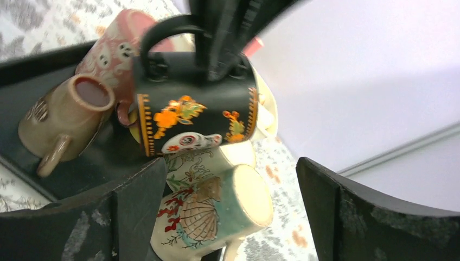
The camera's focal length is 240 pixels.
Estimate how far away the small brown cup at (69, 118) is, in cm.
23.8
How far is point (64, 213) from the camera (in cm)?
6.2
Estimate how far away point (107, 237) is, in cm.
8.1
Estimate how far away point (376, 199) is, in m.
0.078
